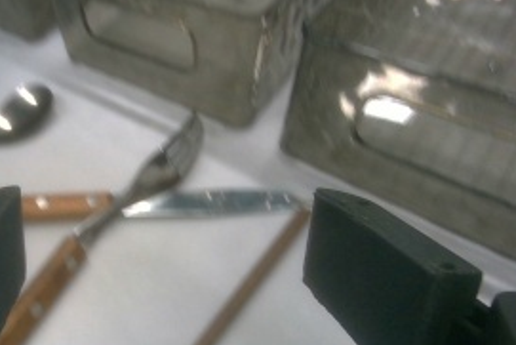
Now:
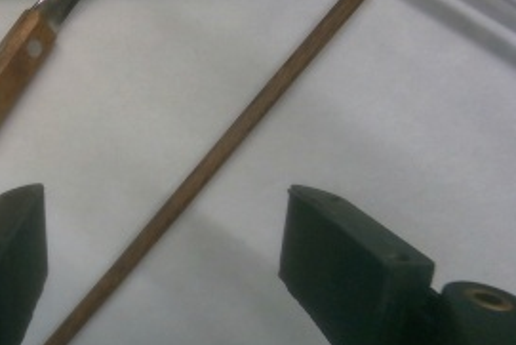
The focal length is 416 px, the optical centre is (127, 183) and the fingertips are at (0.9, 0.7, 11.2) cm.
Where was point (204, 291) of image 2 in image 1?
out of view
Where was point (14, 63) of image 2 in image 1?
[55, 273]
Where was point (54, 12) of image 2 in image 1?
[85, 236]
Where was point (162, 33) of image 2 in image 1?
[163, 252]
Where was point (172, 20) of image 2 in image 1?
[169, 242]
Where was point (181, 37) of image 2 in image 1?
[176, 254]
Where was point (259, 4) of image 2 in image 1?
[230, 230]
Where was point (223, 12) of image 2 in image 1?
[205, 236]
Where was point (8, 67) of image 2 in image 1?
[51, 276]
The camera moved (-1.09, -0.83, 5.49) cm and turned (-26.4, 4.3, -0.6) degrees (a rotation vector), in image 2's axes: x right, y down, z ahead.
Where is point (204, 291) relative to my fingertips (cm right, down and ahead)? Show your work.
Match in image 1: out of view, so can't triangulate
Depth by eye ~ 13.2 cm
Right of the camera = (x - centre x) * depth / focal length = (204 - 127) * 13.2 / 416 = 2.4 cm
Down from the camera = (y - centre y) * depth / focal length = (291 - 183) * 13.2 / 416 = 3.4 cm
From the fingertips = (right, down, depth) - fingertips = (2.4, 3.4, 13.2) - (0.9, 0.7, 11.2) = (1.5, 2.7, 2.0) cm
Between the fingers? no
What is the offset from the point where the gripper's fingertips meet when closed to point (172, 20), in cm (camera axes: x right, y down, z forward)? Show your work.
Match in image 1: (169, 242)
Lens distortion: small
Corrected for the turn = (169, 242) rotated by (26.4, -4.3, 0.6) degrees = (139, 46)
Parallax in x = 139 - 172 = -33 px
Pixels from centre = 139 - 127 = 12 px
Depth = (focal length * move right - pixels from centre * move ahead) / parallax = (416 * (-1.09) - 12 * 5.49) / (-33) = (-453.44 - 65.88) / (-33) = -519.32 / (-33) = 15.7 cm
Right of the camera = (x - centre x) * depth / focal length = (172 - 127) * 15.7 / 416 = 1.7 cm
Down from the camera = (y - centre y) * depth / focal length = (20 - 183) * 15.7 / 416 = -6.2 cm
From the fingertips = (right, down, depth) - fingertips = (1.7, -6.2, 15.7) - (0.9, 0.7, 11.2) = (0.8, -6.9, 4.5) cm
Between the fingers? no
